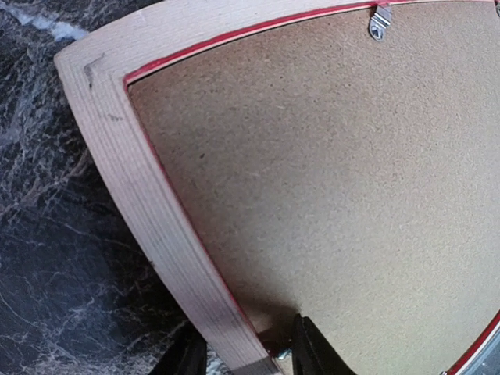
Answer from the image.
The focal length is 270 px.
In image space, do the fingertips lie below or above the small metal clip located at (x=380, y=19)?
below
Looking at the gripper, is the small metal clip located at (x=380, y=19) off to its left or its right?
right
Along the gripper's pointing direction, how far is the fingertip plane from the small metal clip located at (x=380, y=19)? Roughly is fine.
4 centimetres
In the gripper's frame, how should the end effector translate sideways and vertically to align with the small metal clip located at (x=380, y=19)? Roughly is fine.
right 5 centimetres, then up 11 centimetres
